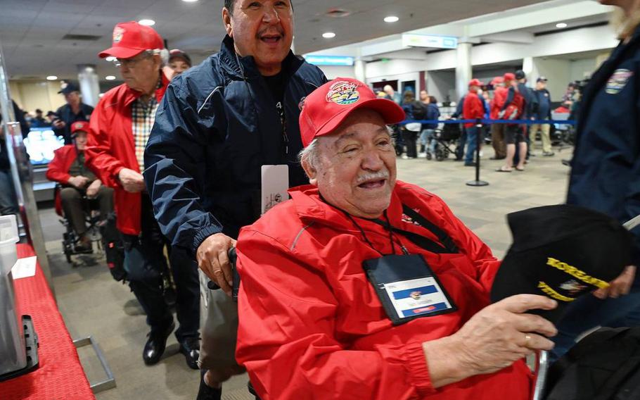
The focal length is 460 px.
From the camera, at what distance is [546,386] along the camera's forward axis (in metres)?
1.08

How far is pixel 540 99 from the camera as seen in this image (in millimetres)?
9891

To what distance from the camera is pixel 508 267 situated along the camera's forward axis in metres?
0.99

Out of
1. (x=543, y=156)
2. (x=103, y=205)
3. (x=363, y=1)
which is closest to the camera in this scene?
(x=103, y=205)

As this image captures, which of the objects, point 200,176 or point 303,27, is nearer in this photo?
point 200,176

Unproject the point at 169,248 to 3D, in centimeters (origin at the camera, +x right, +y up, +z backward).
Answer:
(-96, -31, -292)

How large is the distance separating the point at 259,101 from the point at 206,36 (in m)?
11.1

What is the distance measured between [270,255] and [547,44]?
64.7 ft

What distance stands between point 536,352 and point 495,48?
20.6 meters

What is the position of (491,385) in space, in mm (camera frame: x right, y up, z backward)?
(402, -435, -1082)

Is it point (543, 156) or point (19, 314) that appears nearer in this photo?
point (19, 314)

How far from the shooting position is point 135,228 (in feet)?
8.64

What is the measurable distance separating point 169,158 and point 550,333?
1.27m

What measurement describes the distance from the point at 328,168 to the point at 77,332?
109 inches

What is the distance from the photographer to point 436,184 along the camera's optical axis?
25.8 feet

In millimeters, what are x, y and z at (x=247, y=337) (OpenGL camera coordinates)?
(-173, -326, -1093)

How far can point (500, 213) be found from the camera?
5.54 metres

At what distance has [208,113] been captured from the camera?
63.8 inches

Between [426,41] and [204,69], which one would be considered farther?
[426,41]

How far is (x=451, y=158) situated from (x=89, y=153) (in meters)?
9.88

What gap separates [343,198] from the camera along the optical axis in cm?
132

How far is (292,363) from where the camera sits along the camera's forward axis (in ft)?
3.34

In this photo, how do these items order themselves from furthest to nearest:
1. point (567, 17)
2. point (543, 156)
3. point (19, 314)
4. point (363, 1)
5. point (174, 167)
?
point (567, 17) → point (543, 156) → point (363, 1) → point (174, 167) → point (19, 314)
